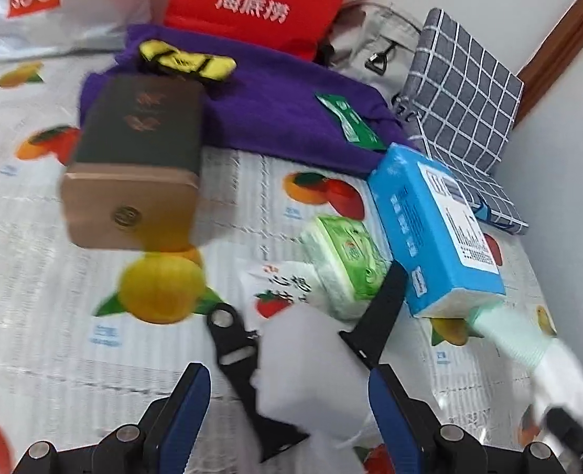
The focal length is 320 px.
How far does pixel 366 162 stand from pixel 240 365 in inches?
9.18

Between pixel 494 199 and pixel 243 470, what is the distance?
0.489m

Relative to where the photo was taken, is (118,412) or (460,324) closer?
(118,412)

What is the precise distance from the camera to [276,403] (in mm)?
125

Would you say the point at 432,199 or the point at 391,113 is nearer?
the point at 432,199

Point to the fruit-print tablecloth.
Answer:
[7, 291]

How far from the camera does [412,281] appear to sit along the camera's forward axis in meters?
0.252

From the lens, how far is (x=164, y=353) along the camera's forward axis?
15.9cm

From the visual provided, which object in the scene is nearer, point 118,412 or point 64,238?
point 118,412

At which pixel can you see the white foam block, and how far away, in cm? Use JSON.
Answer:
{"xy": [308, 369], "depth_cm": 13.0}

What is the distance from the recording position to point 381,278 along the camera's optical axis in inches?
8.40

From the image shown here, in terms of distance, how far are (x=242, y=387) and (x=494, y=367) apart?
253 millimetres

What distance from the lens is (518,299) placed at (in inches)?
13.78

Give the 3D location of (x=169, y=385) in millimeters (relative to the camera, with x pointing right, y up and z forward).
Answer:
(-66, -77, 149)

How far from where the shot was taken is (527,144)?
23.07 inches

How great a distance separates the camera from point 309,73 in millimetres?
422

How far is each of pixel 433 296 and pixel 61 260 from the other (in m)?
0.263

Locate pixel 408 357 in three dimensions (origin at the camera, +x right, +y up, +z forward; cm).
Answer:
(8.9, -8.9, 22.1)

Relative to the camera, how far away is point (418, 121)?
1.333 ft
